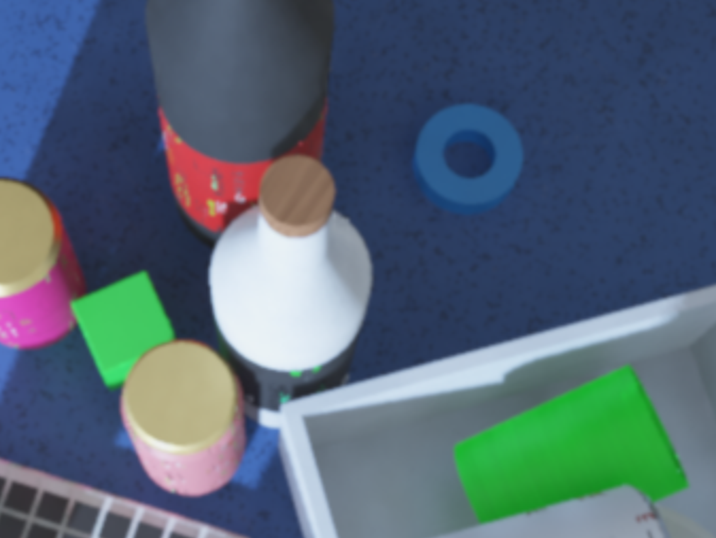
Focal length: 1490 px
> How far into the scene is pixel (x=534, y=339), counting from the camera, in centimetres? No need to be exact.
77
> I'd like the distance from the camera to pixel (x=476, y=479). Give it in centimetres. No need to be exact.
78
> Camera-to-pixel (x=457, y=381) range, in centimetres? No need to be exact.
79
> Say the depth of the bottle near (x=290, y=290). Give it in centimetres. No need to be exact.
66
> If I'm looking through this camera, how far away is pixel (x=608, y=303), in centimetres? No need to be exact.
91
